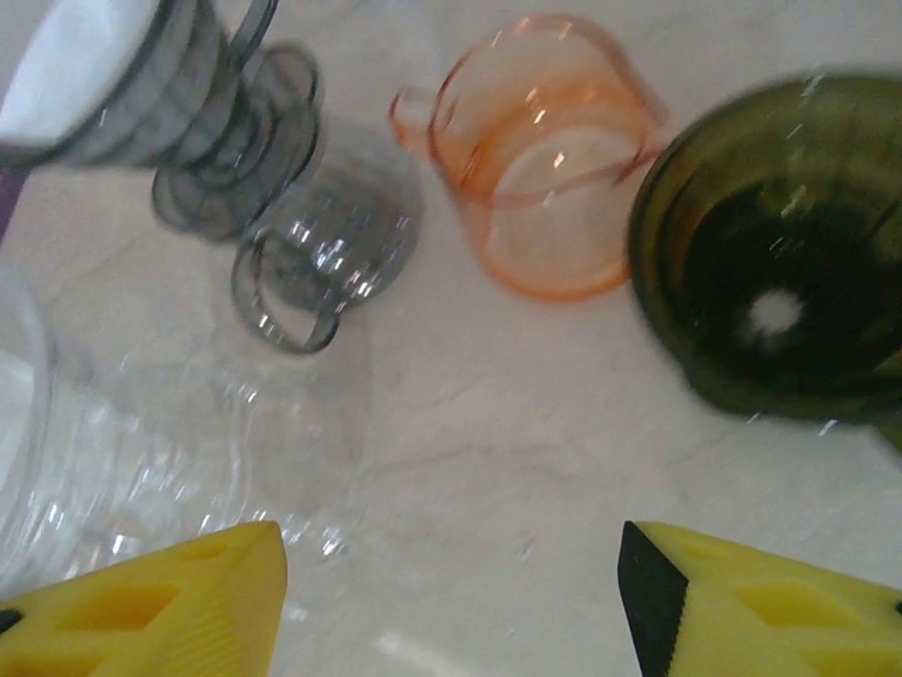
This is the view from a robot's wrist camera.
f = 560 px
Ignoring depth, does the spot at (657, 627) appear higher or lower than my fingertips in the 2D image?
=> lower
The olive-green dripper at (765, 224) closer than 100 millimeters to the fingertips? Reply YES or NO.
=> NO
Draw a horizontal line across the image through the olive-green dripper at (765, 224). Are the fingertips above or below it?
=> below
